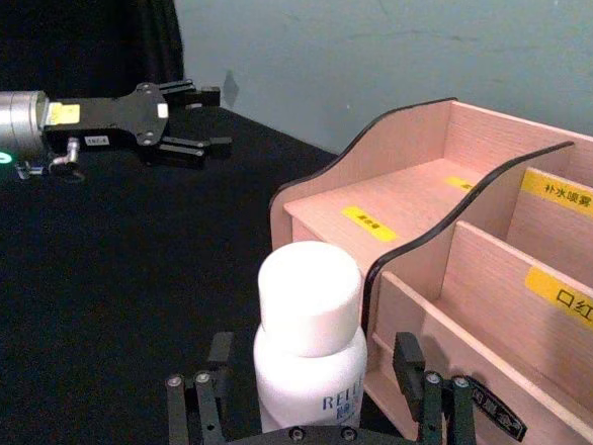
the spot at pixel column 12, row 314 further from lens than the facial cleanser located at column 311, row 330 Yep.
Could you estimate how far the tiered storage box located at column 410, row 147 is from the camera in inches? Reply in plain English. The depth is 13.7 in.
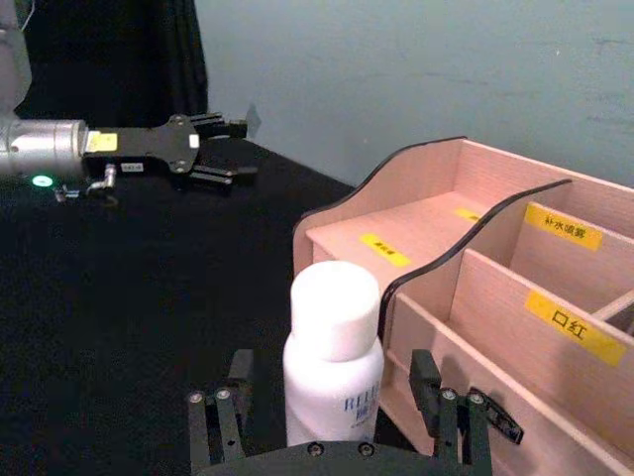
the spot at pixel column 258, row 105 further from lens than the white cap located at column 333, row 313 Yep.
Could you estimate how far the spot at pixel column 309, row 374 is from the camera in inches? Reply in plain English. The depth is 6.0 in.
